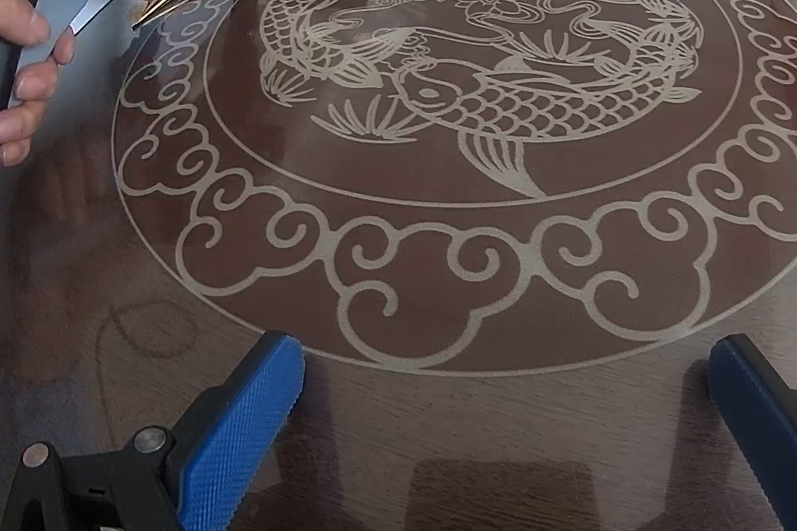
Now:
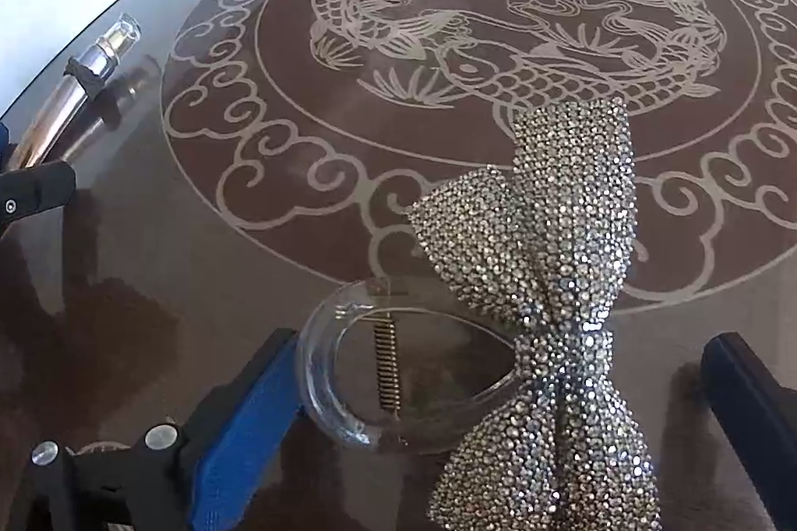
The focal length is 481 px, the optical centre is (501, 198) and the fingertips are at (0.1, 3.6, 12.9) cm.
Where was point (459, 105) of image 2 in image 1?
[421, 137]
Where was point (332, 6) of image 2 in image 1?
[281, 34]
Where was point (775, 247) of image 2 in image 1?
[773, 263]
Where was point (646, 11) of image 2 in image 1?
[615, 9]
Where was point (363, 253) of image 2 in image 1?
[332, 316]
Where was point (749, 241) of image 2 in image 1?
[745, 261]
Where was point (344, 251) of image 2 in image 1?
[312, 316]
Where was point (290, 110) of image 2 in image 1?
[243, 157]
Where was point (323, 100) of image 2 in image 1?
[277, 144]
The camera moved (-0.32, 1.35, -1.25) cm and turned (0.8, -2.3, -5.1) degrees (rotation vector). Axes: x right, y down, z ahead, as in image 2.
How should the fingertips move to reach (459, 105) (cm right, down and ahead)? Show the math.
In image 1: (421, 137)
Lens distortion: small
Without the rotation = (421, 137) rotated by (-0.8, 2.3, 5.1) degrees = (446, 138)
Shift in y = 138 - 105 = 33 px
Pixels from centre = 138 - 198 = -60 px
Depth = (focal length * move down - pixels from centre * move ahead) / shift = (481 * 1.35 - (-60) * (-1.25)) / 33 = (649.35 - 75) / 33 = 574.35 / 33 = 17.4 cm
Right of the camera = (x - centre x) * depth / focal length = (459 - 501) * 17.4 / 481 = -1.5 cm
Down from the camera = (y - centre y) * depth / focal length = (105 - 198) * 17.4 / 481 = -3.4 cm
Offset = (right, down, depth) - fingertips = (-1.5, -3.4, 17.4) - (0.1, 3.6, 12.9) = (-1.6, -7.0, 4.5) cm
Between the fingers? no
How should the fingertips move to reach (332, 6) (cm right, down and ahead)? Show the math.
In image 1: (281, 34)
Lens distortion: noticeable, but triangulation still works here
Without the rotation = (281, 34) rotated by (-0.8, 2.3, 5.1) degrees = (320, 26)
Shift in y = 26 - 6 = 20 px
Pixels from centre = 26 - 198 = -172 px
Depth = (focal length * move down - pixels from centre * move ahead) / shift = (481 * 1.35 - (-172) * (-1.25)) / 20 = (649.35 - 215) / 20 = 434.35 / 20 = 21.7 cm
Right of the camera ≈ -8.5 cm
Down from the camera ≈ -9.6 cm
Offset = (right, down, depth) - fingertips = (-8.5, -9.6, 21.7) - (0.1, 3.6, 12.9) = (-8.6, -13.2, 8.8) cm
Between the fingers? no
